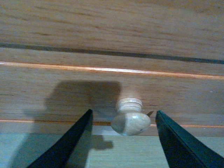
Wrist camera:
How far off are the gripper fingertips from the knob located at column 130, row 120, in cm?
1.8
